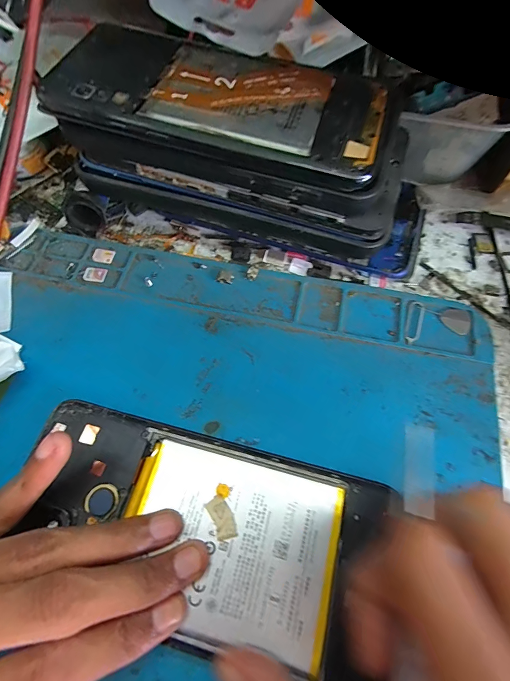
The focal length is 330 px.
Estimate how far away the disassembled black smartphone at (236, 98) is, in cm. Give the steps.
Edge pixels: (44, 76), (386, 148)
Real size across the view: about 16.4 cm
Apparent size = sqrt((386 - 44)^2 + (148 - 76)^2) = 349 px
Distance = focal length * real size / apparent size = 330 * 16.4 / 349 = 15.5 cm
